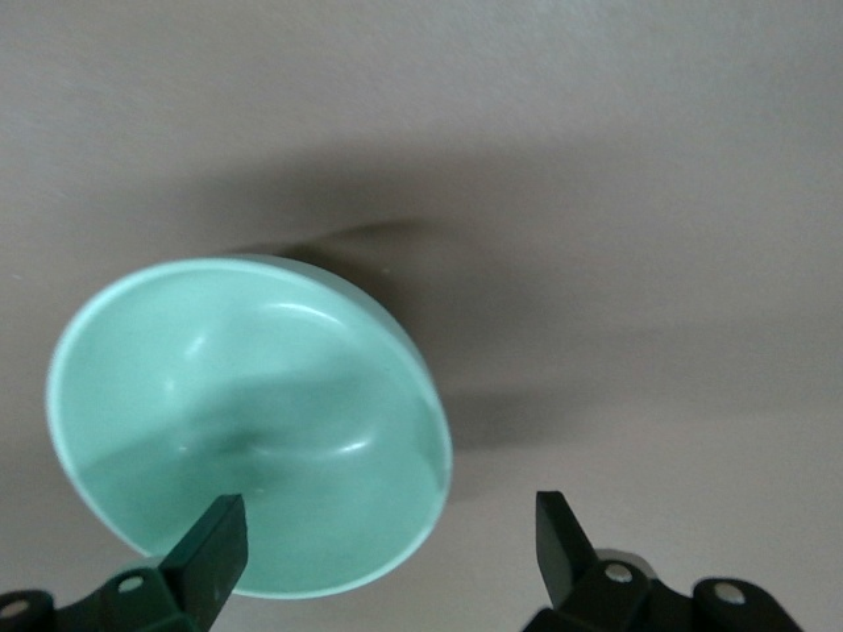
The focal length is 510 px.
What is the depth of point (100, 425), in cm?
18.0
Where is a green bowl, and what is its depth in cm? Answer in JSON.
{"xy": [250, 375], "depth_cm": 20.4}
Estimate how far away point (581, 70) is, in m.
0.161
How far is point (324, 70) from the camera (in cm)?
16.6
